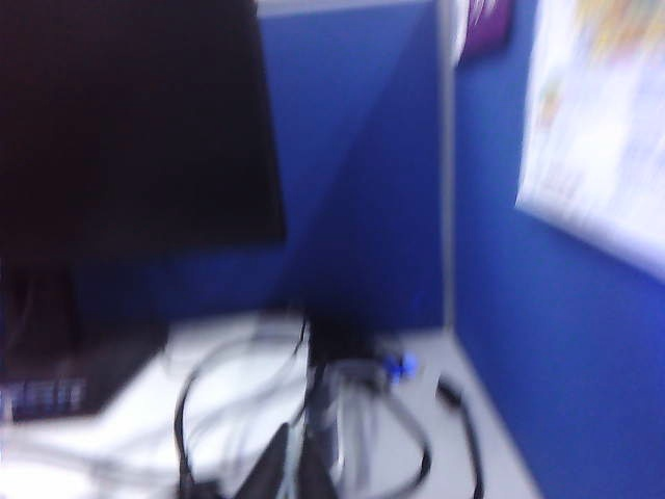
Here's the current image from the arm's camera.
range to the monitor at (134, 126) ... 0.453 metres
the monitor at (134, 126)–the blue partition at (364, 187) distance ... 0.290 metres
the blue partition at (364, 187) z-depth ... 0.627 metres
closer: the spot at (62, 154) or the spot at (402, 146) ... The spot at (62, 154)
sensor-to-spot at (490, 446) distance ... 0.471 metres
